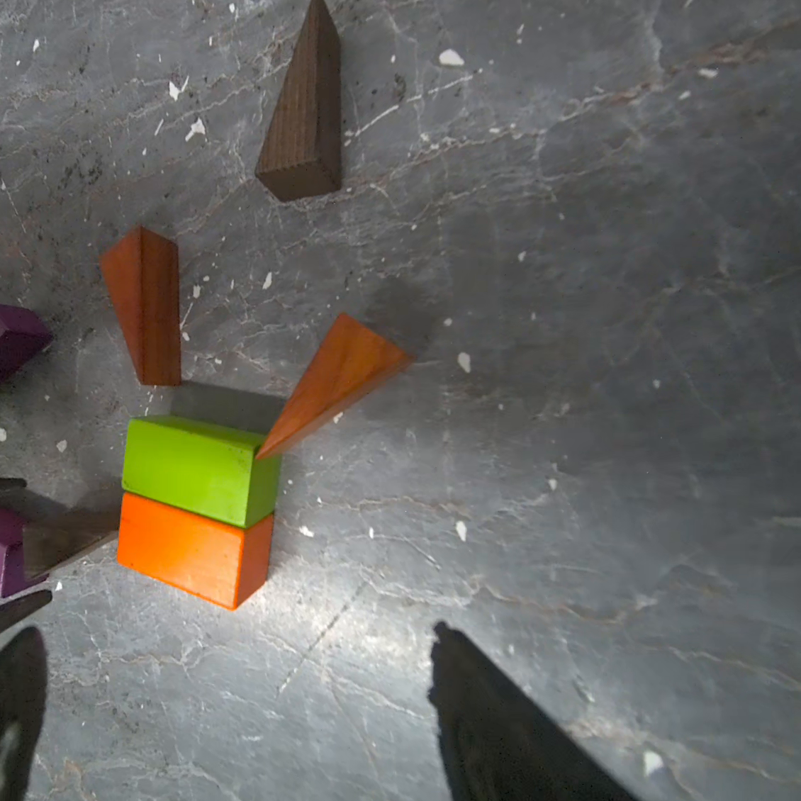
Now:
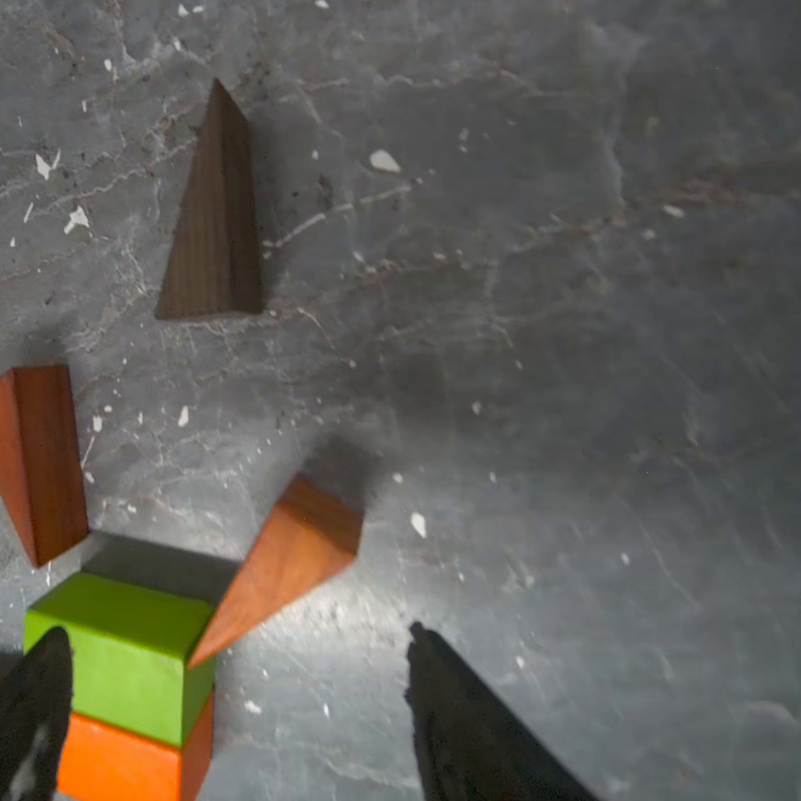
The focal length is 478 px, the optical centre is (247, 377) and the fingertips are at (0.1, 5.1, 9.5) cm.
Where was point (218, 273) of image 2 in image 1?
[307, 131]
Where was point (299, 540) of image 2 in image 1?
[358, 337]
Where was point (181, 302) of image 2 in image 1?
[276, 158]
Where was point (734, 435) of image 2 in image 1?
[765, 265]
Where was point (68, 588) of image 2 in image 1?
[160, 418]
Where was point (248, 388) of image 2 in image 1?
[323, 253]
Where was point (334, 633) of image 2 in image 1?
[383, 463]
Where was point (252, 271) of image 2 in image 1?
[334, 149]
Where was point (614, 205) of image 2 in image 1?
[653, 73]
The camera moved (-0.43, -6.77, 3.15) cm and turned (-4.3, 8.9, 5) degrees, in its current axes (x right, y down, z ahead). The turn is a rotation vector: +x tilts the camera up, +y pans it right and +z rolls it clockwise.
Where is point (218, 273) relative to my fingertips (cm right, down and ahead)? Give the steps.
Match in image 1: (307, 131)
Lens distortion: small, but non-square pixels can throw off triangulation
Depth: about 13.5 cm
Right of the camera: about -0.8 cm
Down from the camera: about -2.7 cm
Offset = (right, down, depth) - fingertips = (-0.8, -2.7, 13.5) - (0.1, 5.1, 9.5) = (-0.9, -7.8, 4.0) cm
If I closed now, would that point be between the fingertips? no
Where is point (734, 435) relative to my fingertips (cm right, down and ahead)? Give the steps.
Match in image 1: (765, 265)
Lens distortion: small
Corrected for the turn = (765, 265) rotated by (4.3, -8.9, -5) degrees = (624, 207)
Parallax in y = 207 - 435 = -228 px
Pixels from centre = 207 - 377 = -170 px
Depth = (focal length * move down - pixels from centre * move ahead) / parallax = (478 * (-6.77) - (-170) * 3.15) / (-228) = (-3236.06 - (-535.5)) / (-228) = -2700.56 / (-228) = 11.8 cm
Right of the camera: about 12.1 cm
Down from the camera: about 1.3 cm
Offset = (right, down, depth) - fingertips = (12.1, 1.3, 11.8) - (0.1, 5.1, 9.5) = (12.0, -3.8, 2.3) cm
If I closed now, would that point be between the fingertips? no
